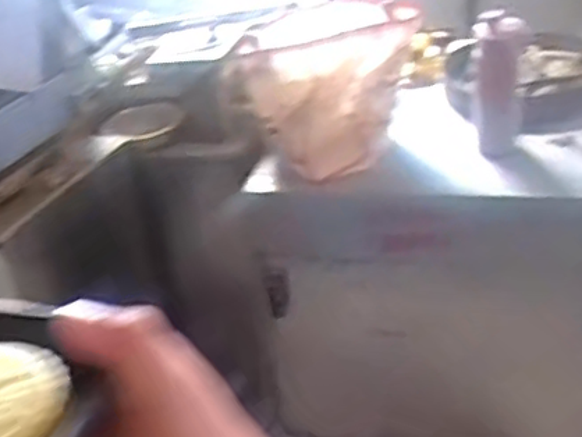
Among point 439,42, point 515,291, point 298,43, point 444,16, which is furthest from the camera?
point 444,16

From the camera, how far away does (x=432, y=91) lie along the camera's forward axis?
1797 millimetres

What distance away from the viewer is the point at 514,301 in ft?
5.471

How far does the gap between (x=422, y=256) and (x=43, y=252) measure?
2.608ft

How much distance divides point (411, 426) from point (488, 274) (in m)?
0.436

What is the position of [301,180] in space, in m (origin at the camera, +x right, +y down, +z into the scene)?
(0.019, -0.077, 1.635)

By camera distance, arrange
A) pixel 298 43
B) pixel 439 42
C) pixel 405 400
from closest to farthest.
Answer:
pixel 298 43
pixel 405 400
pixel 439 42

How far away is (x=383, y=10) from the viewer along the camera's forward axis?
5.021 ft

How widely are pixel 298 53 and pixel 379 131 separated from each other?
25.9 centimetres

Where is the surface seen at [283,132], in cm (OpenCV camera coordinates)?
(-1.7, -16.8, 158.0)

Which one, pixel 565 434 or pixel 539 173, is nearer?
pixel 539 173

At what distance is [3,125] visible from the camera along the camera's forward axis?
1.431m

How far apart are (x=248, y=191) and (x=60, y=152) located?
391 mm

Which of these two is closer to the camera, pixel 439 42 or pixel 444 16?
pixel 439 42

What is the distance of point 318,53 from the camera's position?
1.493m

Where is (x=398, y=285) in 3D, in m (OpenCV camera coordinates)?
(0.221, 0.141, 1.678)

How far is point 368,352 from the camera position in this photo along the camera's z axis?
5.851ft

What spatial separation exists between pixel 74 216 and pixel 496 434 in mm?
1059

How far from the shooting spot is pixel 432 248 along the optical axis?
5.320ft

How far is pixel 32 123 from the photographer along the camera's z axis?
1503 mm

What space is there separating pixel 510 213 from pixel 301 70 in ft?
1.546

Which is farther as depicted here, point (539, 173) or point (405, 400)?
point (405, 400)

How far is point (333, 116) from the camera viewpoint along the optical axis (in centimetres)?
157.1
